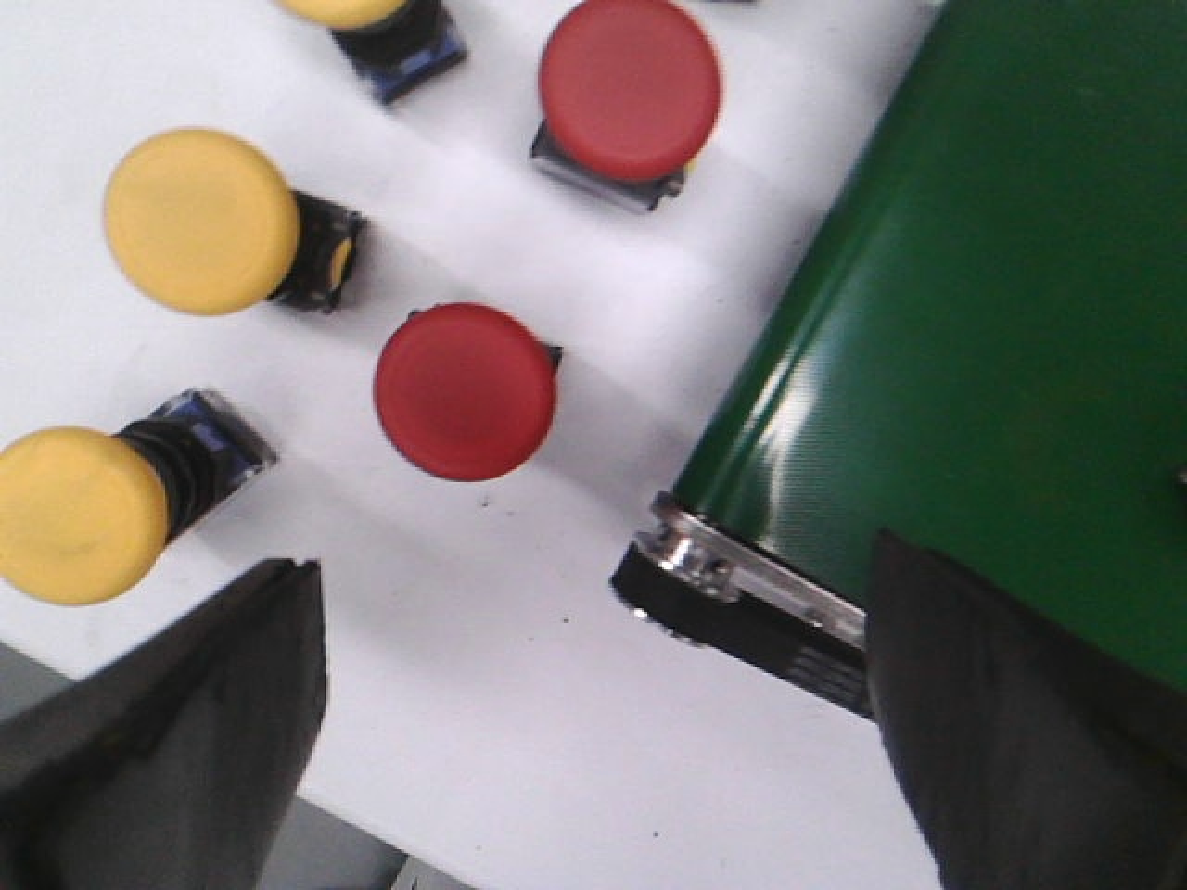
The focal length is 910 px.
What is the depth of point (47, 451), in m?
0.188
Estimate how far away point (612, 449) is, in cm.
26.9
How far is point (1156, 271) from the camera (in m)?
0.202
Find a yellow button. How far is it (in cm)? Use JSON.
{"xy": [199, 214], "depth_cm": 18.4}
